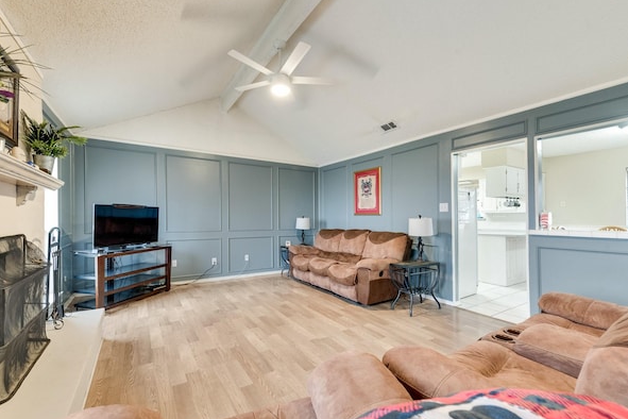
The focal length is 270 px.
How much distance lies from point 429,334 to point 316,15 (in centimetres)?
341

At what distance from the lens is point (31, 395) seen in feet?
4.30

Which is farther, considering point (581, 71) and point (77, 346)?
point (581, 71)

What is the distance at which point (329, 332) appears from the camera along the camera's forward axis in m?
2.70

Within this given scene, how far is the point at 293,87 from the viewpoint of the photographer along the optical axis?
4.02 metres

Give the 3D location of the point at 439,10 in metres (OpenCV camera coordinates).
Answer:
(1.04, -1.66, 2.30)

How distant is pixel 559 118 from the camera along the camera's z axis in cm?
279

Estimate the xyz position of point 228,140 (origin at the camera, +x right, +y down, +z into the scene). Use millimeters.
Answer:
(-1628, -1302, 5062)

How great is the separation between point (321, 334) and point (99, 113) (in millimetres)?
3940

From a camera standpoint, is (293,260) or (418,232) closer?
(418,232)

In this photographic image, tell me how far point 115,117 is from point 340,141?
3.58 meters

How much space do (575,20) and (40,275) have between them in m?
4.35

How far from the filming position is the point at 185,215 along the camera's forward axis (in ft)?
15.1

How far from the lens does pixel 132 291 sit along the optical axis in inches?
147

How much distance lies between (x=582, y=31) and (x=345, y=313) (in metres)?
3.31

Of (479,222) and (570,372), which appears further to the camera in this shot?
(479,222)

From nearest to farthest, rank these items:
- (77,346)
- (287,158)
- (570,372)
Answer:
(570,372) < (77,346) < (287,158)

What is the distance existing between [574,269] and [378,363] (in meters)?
2.94

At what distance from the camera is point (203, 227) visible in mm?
4748

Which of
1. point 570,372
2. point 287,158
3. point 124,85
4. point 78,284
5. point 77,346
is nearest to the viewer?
point 570,372

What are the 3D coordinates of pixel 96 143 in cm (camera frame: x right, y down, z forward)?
(-328, -100, 392)

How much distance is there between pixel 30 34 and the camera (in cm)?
180

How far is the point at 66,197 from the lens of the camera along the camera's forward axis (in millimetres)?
3429
